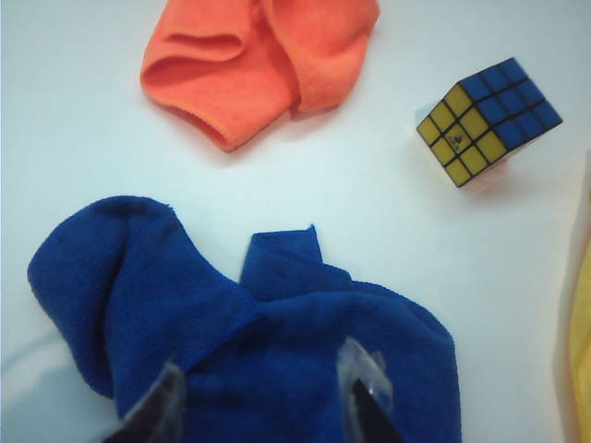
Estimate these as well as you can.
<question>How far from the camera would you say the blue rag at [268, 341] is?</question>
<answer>22.3 cm</answer>
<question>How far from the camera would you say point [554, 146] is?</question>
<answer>35.6 cm</answer>
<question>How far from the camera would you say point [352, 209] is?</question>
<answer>29.3 cm</answer>
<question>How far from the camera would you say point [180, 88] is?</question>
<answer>28.0 cm</answer>
